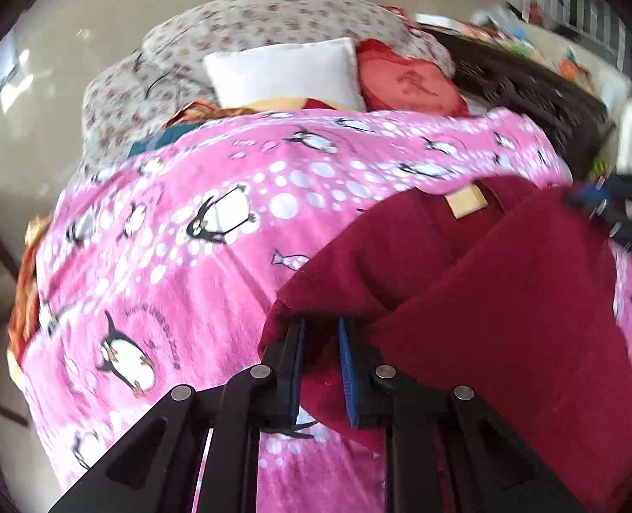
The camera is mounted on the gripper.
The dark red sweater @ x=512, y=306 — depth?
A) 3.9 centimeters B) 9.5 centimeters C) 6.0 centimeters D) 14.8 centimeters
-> D)
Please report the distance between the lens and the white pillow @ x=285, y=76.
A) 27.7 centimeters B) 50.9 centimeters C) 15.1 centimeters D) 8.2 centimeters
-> B)
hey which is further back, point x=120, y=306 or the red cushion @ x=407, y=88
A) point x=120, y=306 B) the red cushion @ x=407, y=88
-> B)
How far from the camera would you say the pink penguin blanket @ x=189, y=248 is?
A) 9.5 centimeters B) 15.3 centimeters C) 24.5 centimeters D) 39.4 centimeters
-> B)
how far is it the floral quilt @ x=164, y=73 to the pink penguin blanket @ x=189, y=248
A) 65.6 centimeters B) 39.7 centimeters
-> A)
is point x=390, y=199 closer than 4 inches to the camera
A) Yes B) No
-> B)
